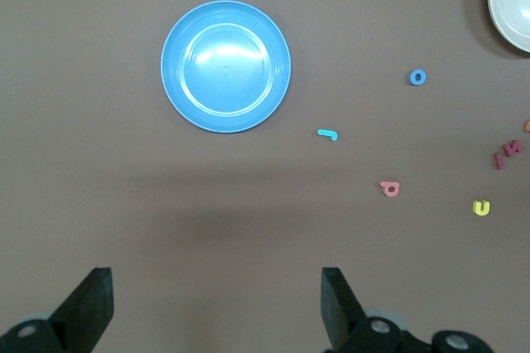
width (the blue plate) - 19.6cm
